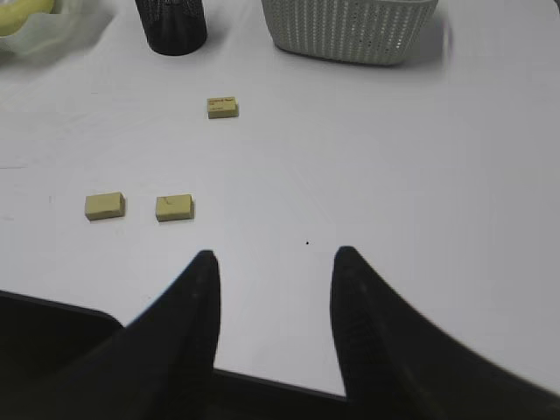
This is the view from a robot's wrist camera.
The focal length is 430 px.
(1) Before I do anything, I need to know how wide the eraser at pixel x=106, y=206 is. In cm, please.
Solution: 2.3 centimeters.
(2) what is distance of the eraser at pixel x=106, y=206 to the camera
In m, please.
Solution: 0.384 meters.
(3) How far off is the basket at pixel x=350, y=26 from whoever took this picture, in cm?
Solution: 46.6 centimeters.
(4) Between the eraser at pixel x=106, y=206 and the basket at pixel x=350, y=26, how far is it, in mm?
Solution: 310 millimeters.
